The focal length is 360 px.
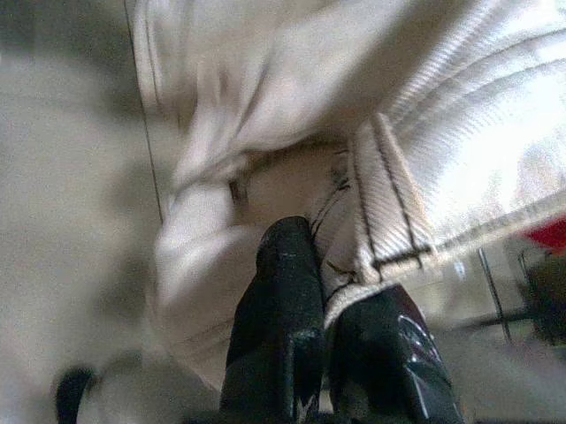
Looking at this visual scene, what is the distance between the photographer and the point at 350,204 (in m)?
0.07

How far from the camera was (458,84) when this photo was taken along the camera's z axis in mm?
75

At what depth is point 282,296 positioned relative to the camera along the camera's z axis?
6.2 centimetres

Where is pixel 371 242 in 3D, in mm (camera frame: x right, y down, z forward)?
(15, 5, 64)

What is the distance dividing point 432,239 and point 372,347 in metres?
0.02

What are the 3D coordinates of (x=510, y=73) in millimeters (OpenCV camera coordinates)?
(47, -29, 75)

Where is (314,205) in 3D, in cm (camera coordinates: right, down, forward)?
(0.6, -0.2, 8.1)

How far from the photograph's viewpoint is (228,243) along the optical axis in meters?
0.12

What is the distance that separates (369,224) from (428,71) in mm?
38

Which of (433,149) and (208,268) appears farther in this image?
(208,268)

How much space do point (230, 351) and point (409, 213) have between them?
40mm

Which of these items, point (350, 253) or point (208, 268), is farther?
point (208, 268)

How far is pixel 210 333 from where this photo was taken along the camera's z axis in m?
0.11

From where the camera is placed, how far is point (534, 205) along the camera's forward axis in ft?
0.22

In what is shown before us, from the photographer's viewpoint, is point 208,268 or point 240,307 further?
point 208,268

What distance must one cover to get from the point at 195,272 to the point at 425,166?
0.258 ft

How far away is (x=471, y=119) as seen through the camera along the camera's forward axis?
0.07 meters

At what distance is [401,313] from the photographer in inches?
2.40

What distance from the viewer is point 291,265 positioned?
67 millimetres

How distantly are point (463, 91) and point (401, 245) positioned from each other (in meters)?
0.04
